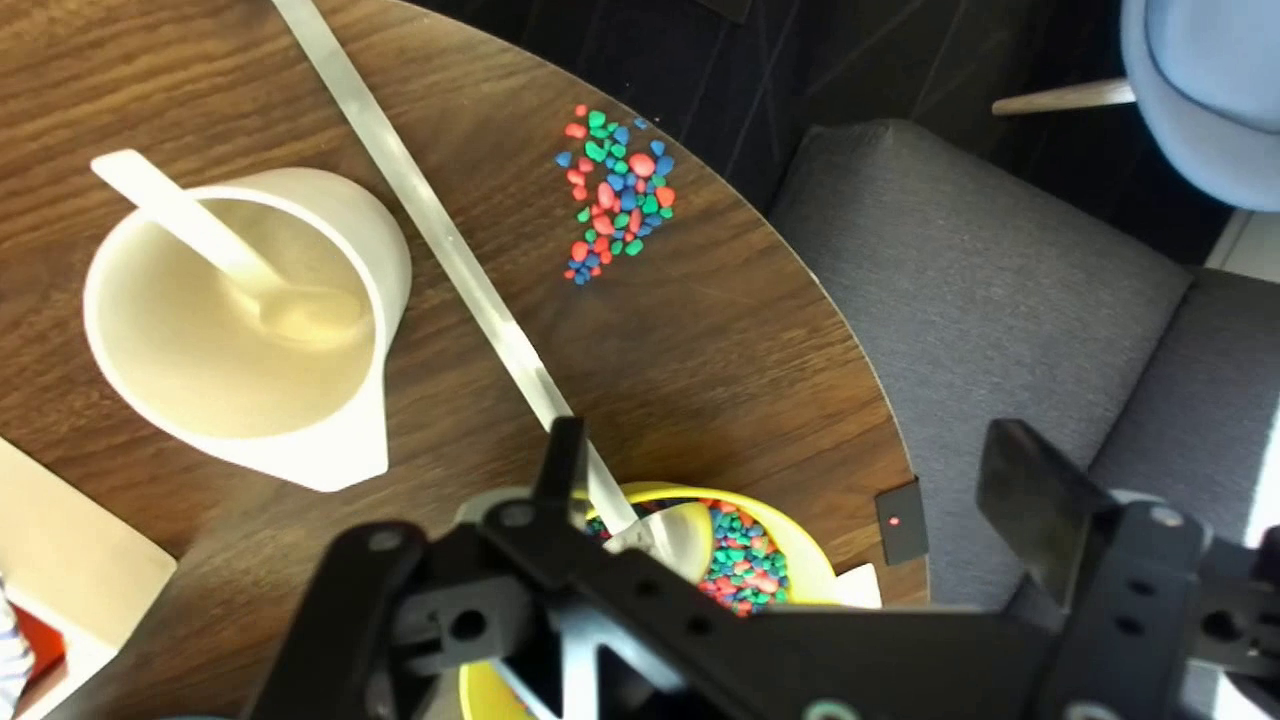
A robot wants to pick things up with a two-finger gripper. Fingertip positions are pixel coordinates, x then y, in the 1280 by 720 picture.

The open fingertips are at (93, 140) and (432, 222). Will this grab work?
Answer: No

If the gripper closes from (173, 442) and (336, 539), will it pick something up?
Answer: No

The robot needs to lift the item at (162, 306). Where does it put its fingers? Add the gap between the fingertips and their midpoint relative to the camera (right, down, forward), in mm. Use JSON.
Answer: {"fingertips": [[92, 210], [418, 288]], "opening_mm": 89, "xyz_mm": [-113, -33, 218]}

